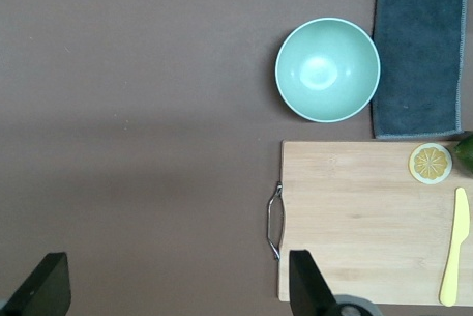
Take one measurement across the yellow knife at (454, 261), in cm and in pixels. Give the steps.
Real size: about 16.9 cm
Opposite edges: (447, 306), (465, 191)
Apparent size = sqrt((465 - 447)^2 + (306 - 191)^2) = 116 px
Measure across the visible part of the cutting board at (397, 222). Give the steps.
Real size: about 23.5 cm
Opposite edges: (396, 302), (400, 142)
Apparent size = sqrt((400 - 396)^2 + (302 - 142)^2) = 160 px
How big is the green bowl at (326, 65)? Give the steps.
Real size: about 13.2 cm
Opposite edges: (275, 69), (379, 69)
Apparent size = 379 - 275 = 104 px
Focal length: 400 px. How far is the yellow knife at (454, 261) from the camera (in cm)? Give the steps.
Depth = focal length * real size / apparent size = 400 * 16.9 / 116 = 58.3 cm
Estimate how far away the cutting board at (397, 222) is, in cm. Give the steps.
Depth = focal length * real size / apparent size = 400 * 23.5 / 160 = 58.8 cm
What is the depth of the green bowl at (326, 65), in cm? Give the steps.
Depth = focal length * real size / apparent size = 400 * 13.2 / 104 = 50.8 cm
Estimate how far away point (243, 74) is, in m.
0.565
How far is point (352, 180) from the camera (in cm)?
56.4
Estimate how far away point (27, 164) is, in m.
0.589
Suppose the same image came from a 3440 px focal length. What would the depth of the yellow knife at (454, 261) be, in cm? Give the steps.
Depth = focal length * real size / apparent size = 3440 * 16.9 / 116 = 501.2 cm
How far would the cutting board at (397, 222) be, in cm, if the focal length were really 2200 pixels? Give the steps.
Depth = focal length * real size / apparent size = 2200 * 23.5 / 160 = 323.1 cm
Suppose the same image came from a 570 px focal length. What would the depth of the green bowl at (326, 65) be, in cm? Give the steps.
Depth = focal length * real size / apparent size = 570 * 13.2 / 104 = 72.3 cm
